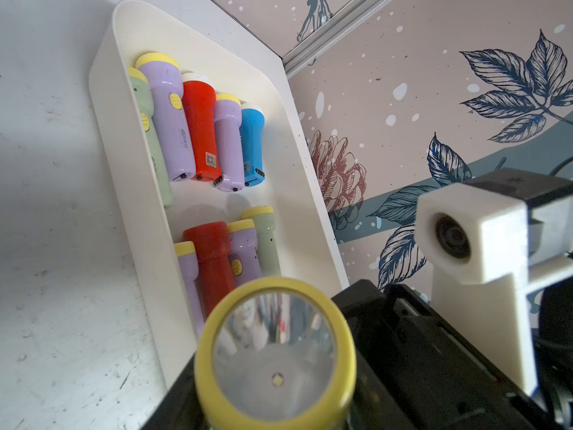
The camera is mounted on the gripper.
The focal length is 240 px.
The box @ 110,92 further away than the surface at 342,353?
Answer:
yes
Give me the direct distance from the box @ 110,92 to the surface at 71,397. Give it in inches. A rough figure will do.
Answer:
Around 8 inches.
What's the straight distance from the surface at 342,353 over to the surface at 523,304? Give it in inches. A rough figure will do.
Answer:
About 3 inches.
Let me know whether the surface at 220,371 is farther from the camera than 1 inch.
Answer:
yes
From where this photo was taken, how far away is the surface at 258,281? Give it in inches. A rough figure will do.
Answer:
Estimated at 3 inches.
So is the surface at 58,81 further from the camera than 4 inches, would you say?
Answer:
yes
Depth check: is the surface at 523,304 in front of the surface at 71,397 from the camera's point of view?
Answer:
yes
